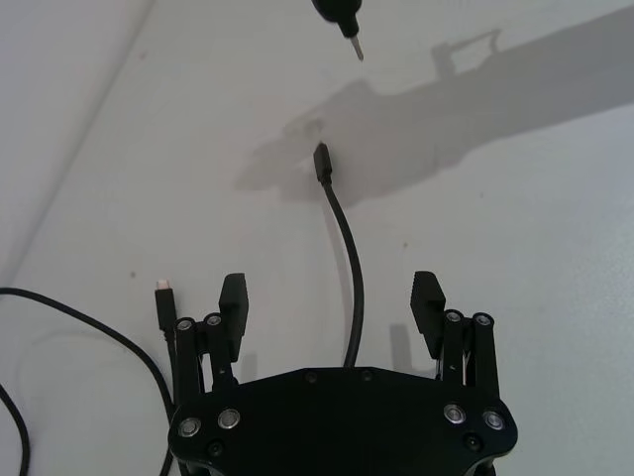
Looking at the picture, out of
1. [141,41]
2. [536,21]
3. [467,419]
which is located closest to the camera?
[467,419]

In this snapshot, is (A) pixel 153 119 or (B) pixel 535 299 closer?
(B) pixel 535 299

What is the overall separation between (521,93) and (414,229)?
0.426ft

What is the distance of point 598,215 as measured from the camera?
20.9 cm

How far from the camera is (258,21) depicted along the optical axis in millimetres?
453

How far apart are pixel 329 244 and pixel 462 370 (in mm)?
139

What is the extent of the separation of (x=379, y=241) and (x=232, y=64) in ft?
0.962

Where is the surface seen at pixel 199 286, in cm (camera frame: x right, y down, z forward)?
(-8.4, 3.8, 27.4)

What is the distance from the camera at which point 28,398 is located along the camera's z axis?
0.285 metres

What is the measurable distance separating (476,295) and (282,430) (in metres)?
0.144

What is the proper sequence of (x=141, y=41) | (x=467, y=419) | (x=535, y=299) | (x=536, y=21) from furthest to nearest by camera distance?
(x=141, y=41), (x=536, y=21), (x=535, y=299), (x=467, y=419)

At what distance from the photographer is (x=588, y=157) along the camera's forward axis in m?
0.229

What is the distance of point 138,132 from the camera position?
1.349ft

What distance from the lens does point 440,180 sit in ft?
0.832

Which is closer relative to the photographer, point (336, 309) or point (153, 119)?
point (336, 309)

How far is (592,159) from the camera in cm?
22.8

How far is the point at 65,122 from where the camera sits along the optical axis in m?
0.435

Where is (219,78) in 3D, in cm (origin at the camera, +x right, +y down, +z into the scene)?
(-10.7, -16.5, 41.8)

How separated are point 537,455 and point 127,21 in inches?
24.17

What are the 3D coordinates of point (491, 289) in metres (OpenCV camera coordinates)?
(0.092, 0.030, 0.207)

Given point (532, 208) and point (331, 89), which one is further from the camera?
point (331, 89)

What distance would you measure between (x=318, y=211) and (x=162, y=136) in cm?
21.2

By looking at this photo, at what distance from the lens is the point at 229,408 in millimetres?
105
